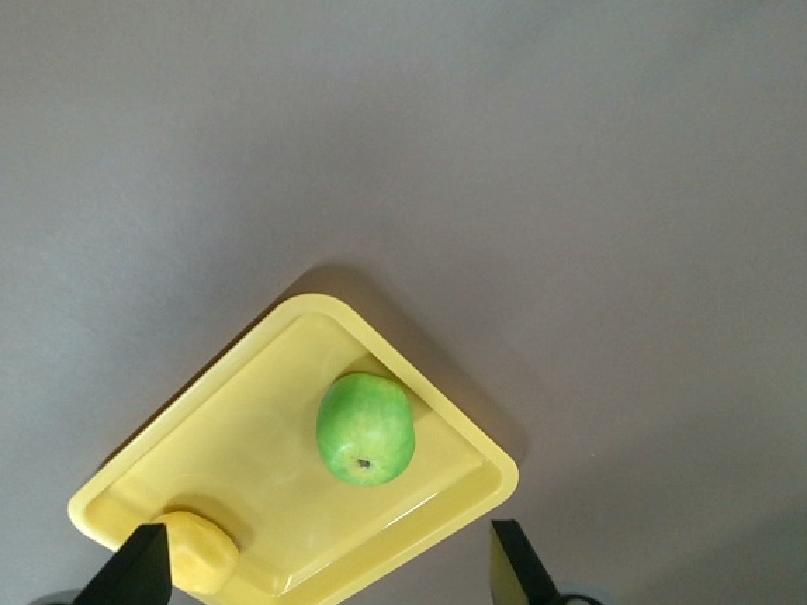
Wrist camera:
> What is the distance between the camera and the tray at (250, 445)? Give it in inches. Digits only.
18.6
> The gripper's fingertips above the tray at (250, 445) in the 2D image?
no
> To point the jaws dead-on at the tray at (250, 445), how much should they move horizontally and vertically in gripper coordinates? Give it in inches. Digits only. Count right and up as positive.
(-3.4, -2.9)
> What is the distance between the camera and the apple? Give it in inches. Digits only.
15.2
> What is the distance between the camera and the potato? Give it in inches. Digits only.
19.4
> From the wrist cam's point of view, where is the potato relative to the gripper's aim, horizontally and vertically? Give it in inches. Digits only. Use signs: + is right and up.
(-5.3, -6.9)
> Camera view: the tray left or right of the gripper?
left
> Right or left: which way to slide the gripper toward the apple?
right
